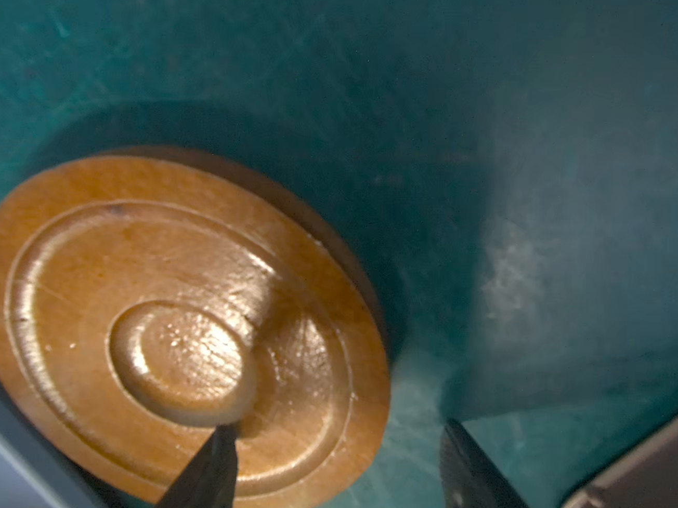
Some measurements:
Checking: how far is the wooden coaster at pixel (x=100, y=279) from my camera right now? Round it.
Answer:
I'd estimate 9 centimeters.
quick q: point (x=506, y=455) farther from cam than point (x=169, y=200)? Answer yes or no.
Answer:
yes
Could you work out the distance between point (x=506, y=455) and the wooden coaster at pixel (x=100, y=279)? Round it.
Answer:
About 12 centimeters.
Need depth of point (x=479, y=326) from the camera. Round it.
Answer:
Roughly 9 centimeters from the viewpoint.
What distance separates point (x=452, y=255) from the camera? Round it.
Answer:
That's 8 centimeters.
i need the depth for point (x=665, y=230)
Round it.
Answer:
Depth: 7 centimeters.
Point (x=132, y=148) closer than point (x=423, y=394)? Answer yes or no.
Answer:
yes
